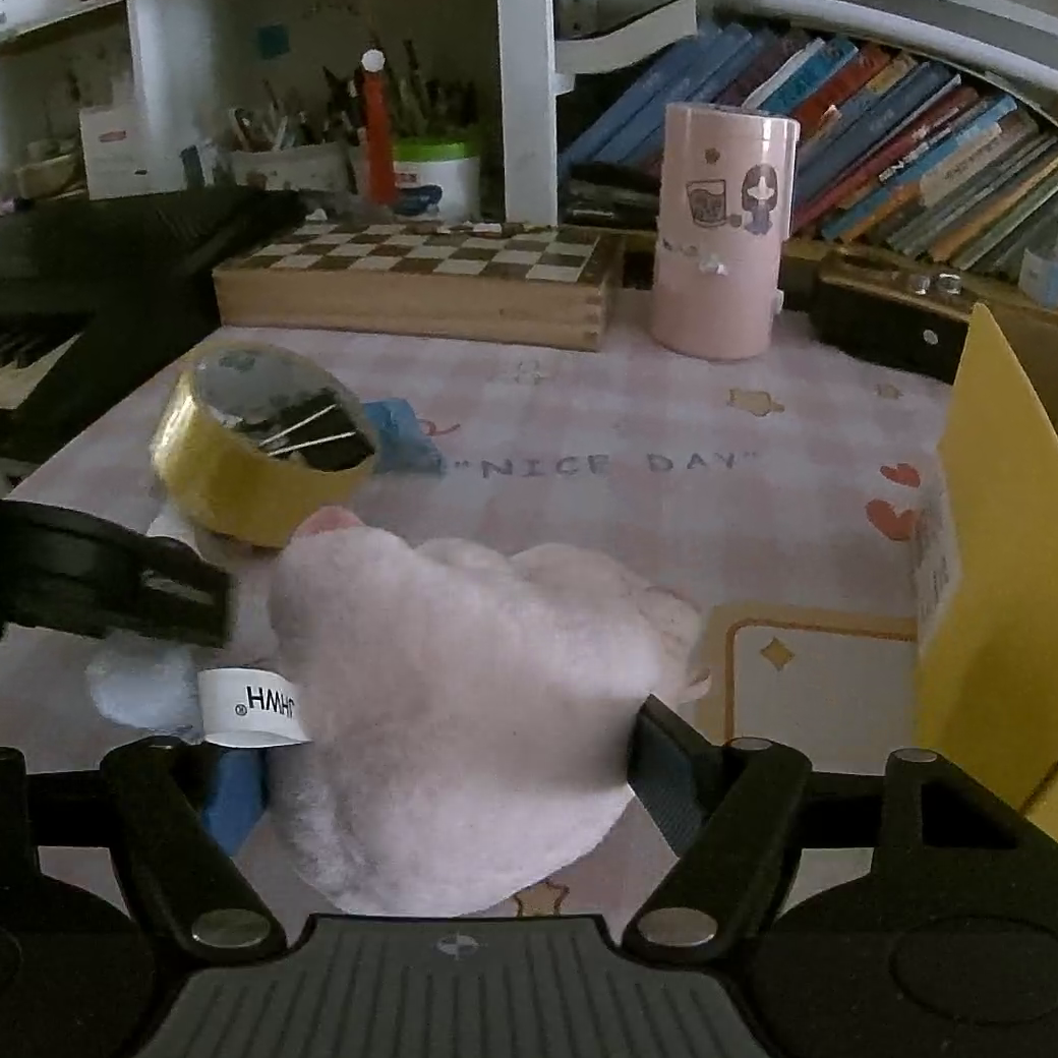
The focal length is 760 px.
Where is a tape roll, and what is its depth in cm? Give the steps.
Location: (257, 452)
Edge pixels: (167, 403), (352, 491)
Apparent span = √((352 - 167)² + (491 - 403)²) = 205 px
Physical span ≈ 8.1 cm
Depth = focal length · physical span / apparent span = 760 · 8.1 / 205 = 30.0 cm
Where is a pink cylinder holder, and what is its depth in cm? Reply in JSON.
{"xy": [725, 228], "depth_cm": 41.2}
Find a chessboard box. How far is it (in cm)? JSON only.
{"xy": [420, 279], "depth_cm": 47.9}
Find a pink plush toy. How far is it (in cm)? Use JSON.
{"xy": [471, 696], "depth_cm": 11.5}
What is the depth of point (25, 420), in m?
0.432
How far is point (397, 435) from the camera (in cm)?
36.4
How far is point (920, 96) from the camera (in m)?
0.478
